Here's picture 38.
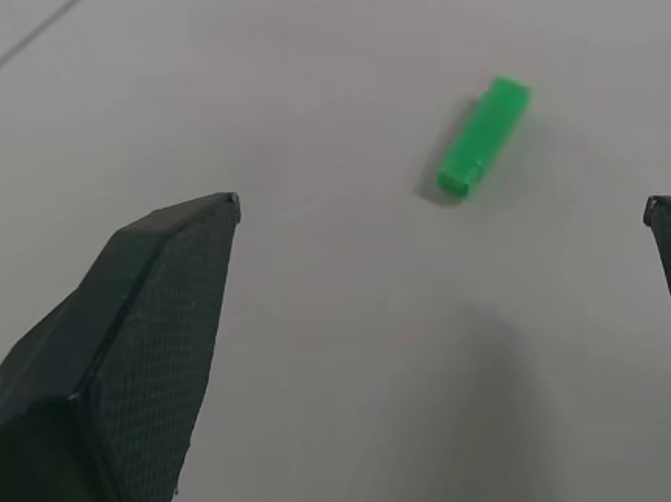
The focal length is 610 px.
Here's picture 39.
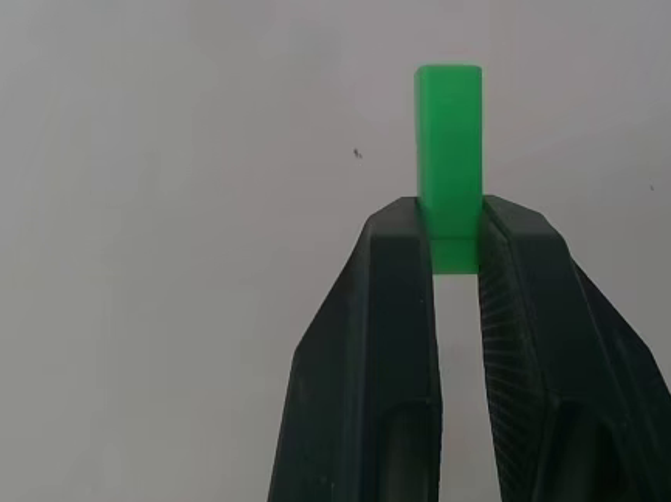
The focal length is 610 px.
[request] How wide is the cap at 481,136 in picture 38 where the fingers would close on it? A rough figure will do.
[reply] 12 millimetres
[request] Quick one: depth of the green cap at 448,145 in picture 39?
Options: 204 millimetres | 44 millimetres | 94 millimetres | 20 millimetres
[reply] 94 millimetres
